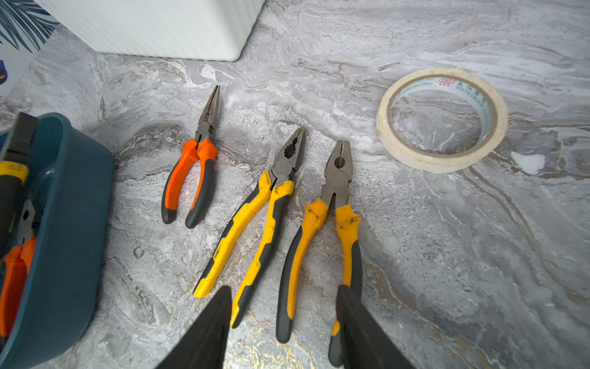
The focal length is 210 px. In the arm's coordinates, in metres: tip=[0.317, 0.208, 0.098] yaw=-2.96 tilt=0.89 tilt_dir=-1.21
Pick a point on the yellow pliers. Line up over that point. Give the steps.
Yellow pliers: at (275, 186)
Going straight down, the gripper lands at: (309, 288)
Offset right in the picture ~ -0.028 m
Offset up in the picture ~ 0.082 m
Picture right, in the arm's axes = (cos(yaw), sin(yaw)) = (cos(-2.96), sin(-2.96)) = (-0.984, -0.181)
Picture up, in the arm's axes = (-sin(yaw), cos(yaw)) = (0.181, -0.984)
Move = offset right * picture right + offset up * picture up = -0.028 * (-0.984, -0.181) + 0.082 * (0.181, -0.984) = (0.042, -0.076) m
Target = tip + move = (0.317, 0.208) + (0.042, -0.076) = (0.359, 0.132) m
Length of the move = sqrt(0.042**2 + (-0.076)**2) = 0.087 m
Lined up before moving (within 0.02 m)? 0.087 >= 0.02, so no
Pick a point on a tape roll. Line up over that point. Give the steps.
Tape roll: at (453, 81)
Going straight down, the gripper lands at: (309, 288)
Offset right in the picture ~ 0.149 m
Offset up in the picture ~ 0.172 m
Picture right, in the arm's axes = (cos(yaw), sin(yaw)) = (cos(-2.96), sin(-2.96)) = (-0.984, -0.181)
Picture up, in the arm's axes = (-sin(yaw), cos(yaw)) = (0.181, -0.984)
Move = offset right * picture right + offset up * picture up = 0.149 * (-0.984, -0.181) + 0.172 * (0.181, -0.984) = (-0.115, -0.196) m
Target = tip + move = (0.317, 0.208) + (-0.115, -0.196) = (0.202, 0.012) m
Length of the move = sqrt((-0.115)**2 + (-0.196)**2) = 0.227 m
Lined up before moving (within 0.02 m)? 0.227 >= 0.02, so no
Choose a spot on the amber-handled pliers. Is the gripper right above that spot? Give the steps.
Amber-handled pliers: at (199, 148)
Going straight down, the gripper lands at: (309, 288)
Offset right in the picture ~ -0.113 m
Offset up in the picture ~ 0.128 m
Picture right, in the arm's axes = (cos(yaw), sin(yaw)) = (cos(-2.96), sin(-2.96)) = (-0.984, -0.181)
Picture up, in the arm's axes = (-sin(yaw), cos(yaw)) = (0.181, -0.984)
Move = offset right * picture right + offset up * picture up = -0.113 * (-0.984, -0.181) + 0.128 * (0.181, -0.984) = (0.134, -0.105) m
Target = tip + move = (0.317, 0.208) + (0.134, -0.105) = (0.451, 0.103) m
Length of the move = sqrt(0.134**2 + (-0.105)**2) = 0.170 m
Lined up (within 0.02 m)? 0.170 >= 0.02, so no
